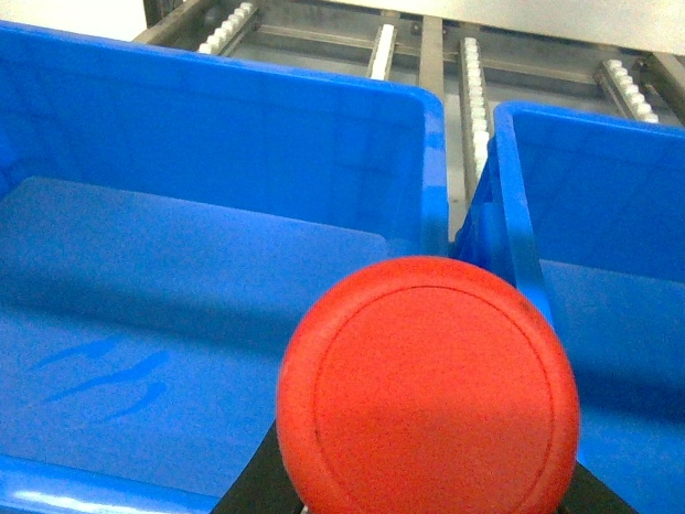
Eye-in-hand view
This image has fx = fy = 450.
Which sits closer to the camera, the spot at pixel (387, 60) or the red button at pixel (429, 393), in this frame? The red button at pixel (429, 393).
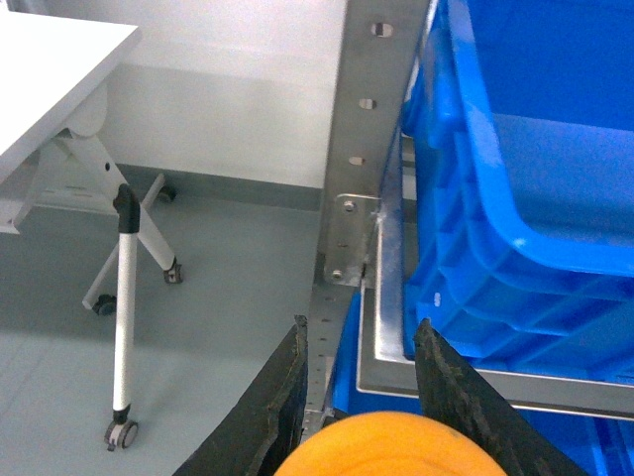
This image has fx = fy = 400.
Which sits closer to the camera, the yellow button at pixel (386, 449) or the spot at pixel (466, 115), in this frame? The yellow button at pixel (386, 449).
